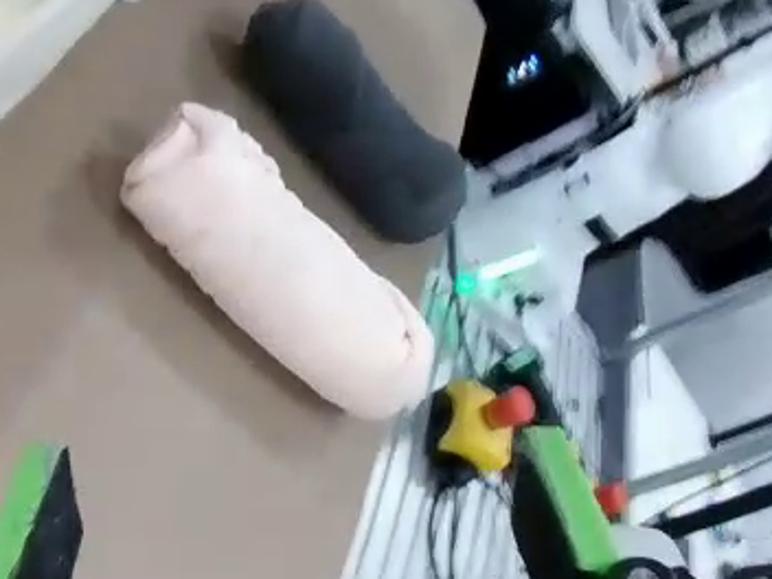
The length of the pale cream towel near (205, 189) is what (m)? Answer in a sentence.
Measured along its longest side, the pale cream towel near (205, 189) is about 0.216 m.
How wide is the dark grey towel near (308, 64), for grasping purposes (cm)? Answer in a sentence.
The estimated width of the dark grey towel near (308, 64) is 7.6 cm.
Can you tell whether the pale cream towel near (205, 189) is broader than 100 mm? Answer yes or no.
No.
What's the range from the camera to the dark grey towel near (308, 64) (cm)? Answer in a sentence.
The dark grey towel near (308, 64) appears at a camera distance of 54.2 cm.
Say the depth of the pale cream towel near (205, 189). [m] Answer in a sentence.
The pale cream towel near (205, 189) is at a depth of 0.409 m.
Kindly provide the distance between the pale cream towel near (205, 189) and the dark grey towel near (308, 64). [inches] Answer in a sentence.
Between the pale cream towel near (205, 189) and the dark grey towel near (308, 64), the distance is 6.8 in.
